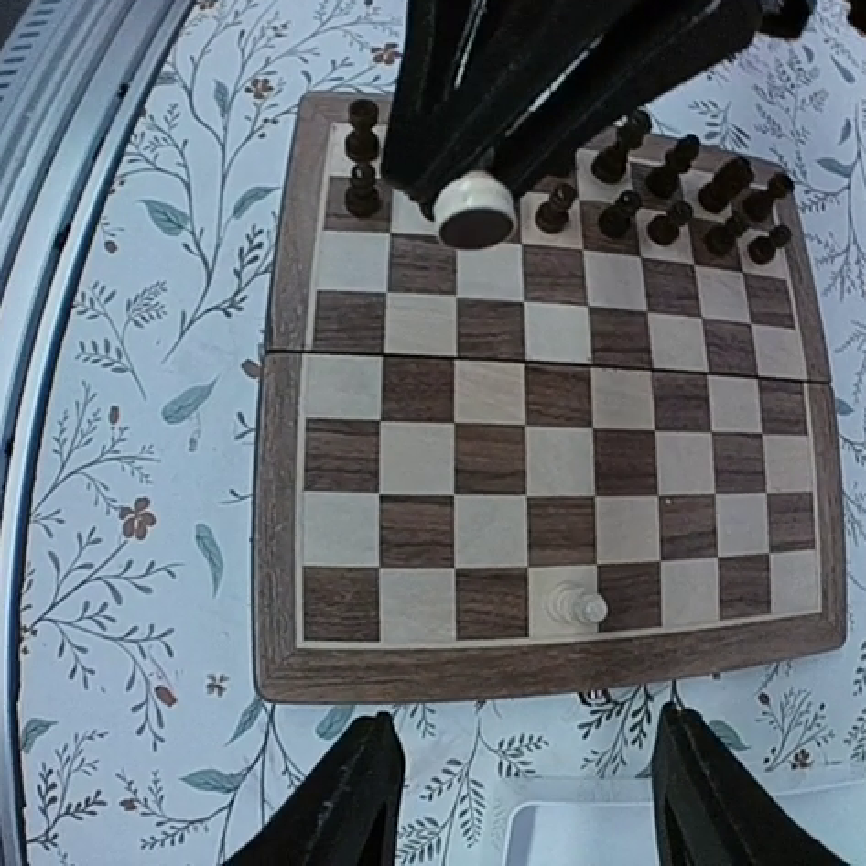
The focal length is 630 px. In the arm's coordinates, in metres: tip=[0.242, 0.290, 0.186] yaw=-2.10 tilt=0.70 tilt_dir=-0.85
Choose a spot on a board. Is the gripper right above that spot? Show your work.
Board: pixel (522, 418)
Spot straight below the gripper: (424, 633)
Error right in the image: about 0.042 m
Error up in the image: about 0.089 m
Image right, in the arm's axes = (cos(yaw), sin(yaw)) = (cos(-2.10), sin(-2.10)) = (-0.505, -0.863)
Image up, in the arm's axes = (-sin(yaw), cos(yaw)) = (0.863, -0.505)
Move = error right * image right + error up * image up = 0.042 * (-0.505, -0.863) + 0.089 * (0.863, -0.505) = (0.056, -0.081) m
Target = tip + move = (0.242, 0.290) + (0.056, -0.081) = (0.298, 0.209) m
Distance to move = sqrt(0.056^2 + (-0.081)^2) = 0.098 m
Lined up (within 0.02 m)? 0.098 >= 0.02, so no
